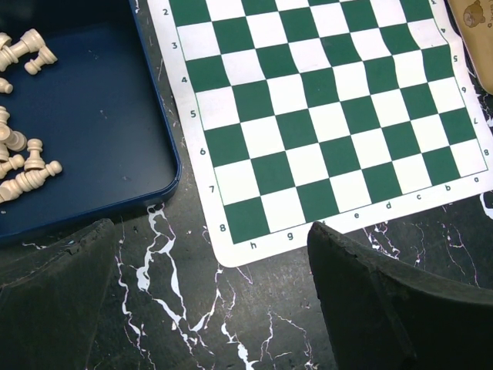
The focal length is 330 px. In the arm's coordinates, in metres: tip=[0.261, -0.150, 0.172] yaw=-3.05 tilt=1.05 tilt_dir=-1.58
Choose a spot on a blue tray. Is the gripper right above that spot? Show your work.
Blue tray: at (86, 105)
Going straight down, the gripper lands at: (185, 236)
Gap right in the image ≈ -0.093 m
Gap up in the image ≈ 0.119 m
Image right, in the arm's axes = (cos(yaw), sin(yaw)) = (cos(-3.05), sin(-3.05)) = (-0.996, -0.091)
Image up, in the arm's axes = (-sin(yaw), cos(yaw)) = (0.091, -0.996)
Move = gap right × image right + gap up × image up = -0.093 × (-0.996, -0.091) + 0.119 × (0.091, -0.996) = (0.103, -0.110) m
New position = tip + move = (0.261, -0.150) + (0.103, -0.110) = (0.364, -0.260) m
Distance to move = √(0.103² + (-0.110)²) = 0.151 m
Lined up (within 0.02 m)? 0.151 ≥ 0.02, so no
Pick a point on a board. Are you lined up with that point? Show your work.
Board: at (338, 135)
Going straight down, the gripper lands at: (185, 236)
Gap right in the image ≈ 0.155 m
Gap up in the image ≈ 0.103 m
Image right, in the arm's axes = (cos(yaw), sin(yaw)) = (cos(-3.05), sin(-3.05)) = (-0.996, -0.091)
Image up, in the arm's axes = (-sin(yaw), cos(yaw)) = (0.091, -0.996)
Move = gap right × image right + gap up × image up = 0.155 × (-0.996, -0.091) + 0.103 × (0.091, -0.996) = (-0.145, -0.117) m
New position = tip + move = (0.261, -0.150) + (-0.145, -0.117) = (0.116, -0.267) m
Distance to move = √((-0.145)² + (-0.117)²) = 0.186 m
Lined up (within 0.02 m)? 0.186 ≥ 0.02, so no
